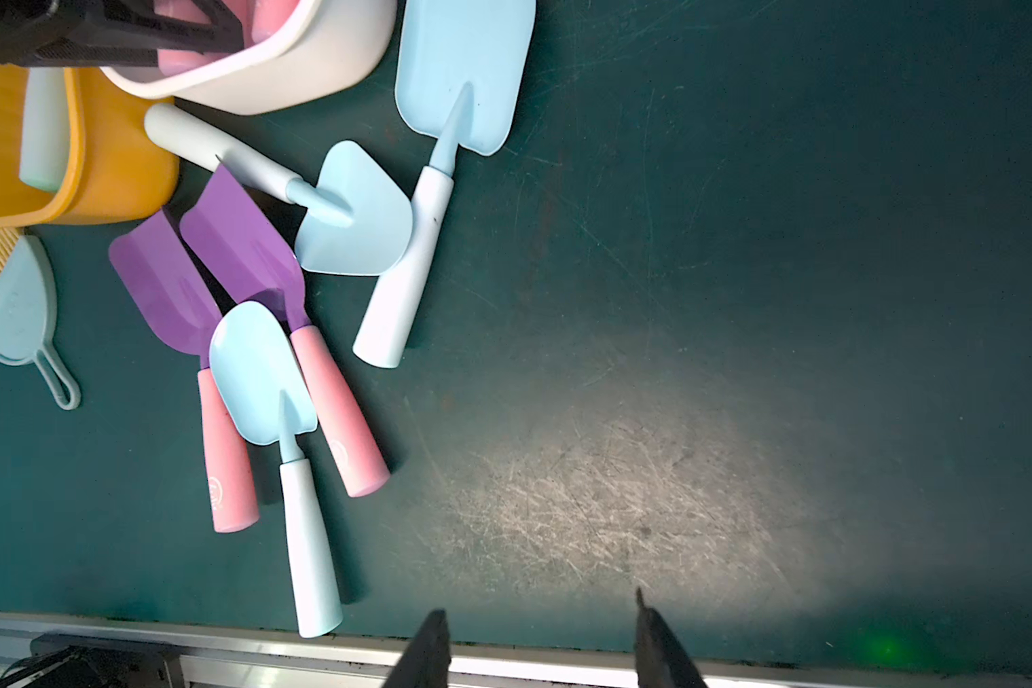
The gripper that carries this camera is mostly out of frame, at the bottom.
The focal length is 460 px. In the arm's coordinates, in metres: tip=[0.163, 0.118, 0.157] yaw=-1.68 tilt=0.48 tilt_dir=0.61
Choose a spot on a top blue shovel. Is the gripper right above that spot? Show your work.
Top blue shovel: at (466, 41)
Going straight down, the gripper lands at: (629, 458)
Gap right in the image ≈ -0.083 m
Gap up in the image ≈ 0.194 m
Image right, in the arm's axes = (cos(yaw), sin(yaw)) = (cos(-1.68), sin(-1.68)) = (-0.109, -0.994)
Image up, in the arm's axes = (-sin(yaw), cos(yaw)) = (0.994, -0.109)
Move = gap right × image right + gap up × image up = -0.083 × (-0.109, -0.994) + 0.194 × (0.994, -0.109) = (0.202, 0.061) m
New position = tip + move = (0.163, 0.118) + (0.202, 0.061) = (0.365, 0.179) m
Length of the move = √(0.202² + 0.061²) = 0.211 m
Lined up (within 0.02 m)? 0.211 ≥ 0.02, so no
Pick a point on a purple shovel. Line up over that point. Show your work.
Purple shovel: at (149, 256)
Going straight down, the gripper lands at: (629, 458)
Gap right in the image ≈ -0.317 m
Gap up in the image ≈ 0.106 m
Image right, in the arm's axes = (cos(yaw), sin(yaw)) = (cos(-1.68), sin(-1.68)) = (-0.109, -0.994)
Image up, in the arm's axes = (-sin(yaw), cos(yaw)) = (0.994, -0.109)
Move = gap right × image right + gap up × image up = -0.317 × (-0.109, -0.994) + 0.106 × (0.994, -0.109) = (0.140, 0.304) m
New position = tip + move = (0.163, 0.118) + (0.140, 0.304) = (0.303, 0.422) m
Length of the move = √(0.140² + 0.304²) = 0.335 m
Lined up to begin with (within 0.02 m)? 0.335 ≥ 0.02, so no
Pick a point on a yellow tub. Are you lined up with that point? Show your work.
Yellow tub: at (118, 179)
Going straight down, the gripper lands at: (629, 458)
Gap right in the image ≈ -0.306 m
Gap up in the image ≈ 0.146 m
Image right, in the arm's axes = (cos(yaw), sin(yaw)) = (cos(-1.68), sin(-1.68)) = (-0.109, -0.994)
Image up, in the arm's axes = (-sin(yaw), cos(yaw)) = (0.994, -0.109)
Move = gap right × image right + gap up × image up = -0.306 × (-0.109, -0.994) + 0.146 × (0.994, -0.109) = (0.178, 0.288) m
New position = tip + move = (0.163, 0.118) + (0.178, 0.288) = (0.341, 0.406) m
Length of the move = √(0.178² + 0.288²) = 0.339 m
Lined up (within 0.02 m)? 0.339 ≥ 0.02, so no
